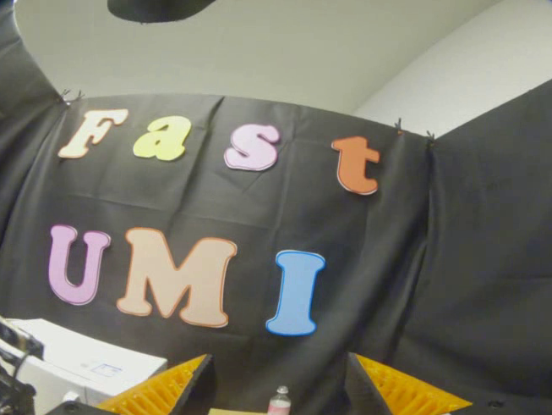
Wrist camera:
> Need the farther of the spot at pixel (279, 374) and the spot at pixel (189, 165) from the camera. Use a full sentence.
Between the spot at pixel (279, 374) and the spot at pixel (189, 165), the greater distance from the camera belongs to the spot at pixel (189, 165).
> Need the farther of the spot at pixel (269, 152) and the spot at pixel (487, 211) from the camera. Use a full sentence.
Between the spot at pixel (269, 152) and the spot at pixel (487, 211), the greater distance from the camera belongs to the spot at pixel (269, 152).
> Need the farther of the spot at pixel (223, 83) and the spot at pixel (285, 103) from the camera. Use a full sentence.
Between the spot at pixel (223, 83) and the spot at pixel (285, 103), the greater distance from the camera belongs to the spot at pixel (223, 83).
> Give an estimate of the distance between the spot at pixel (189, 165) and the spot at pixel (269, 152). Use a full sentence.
A straight line from the spot at pixel (189, 165) to the spot at pixel (269, 152) would be 29.9 centimetres long.
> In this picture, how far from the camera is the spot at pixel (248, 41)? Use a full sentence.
From the lens, the spot at pixel (248, 41) is about 181.2 centimetres away.
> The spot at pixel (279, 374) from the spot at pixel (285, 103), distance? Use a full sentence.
The Euclidean distance from the spot at pixel (279, 374) to the spot at pixel (285, 103) measures 122.1 centimetres.
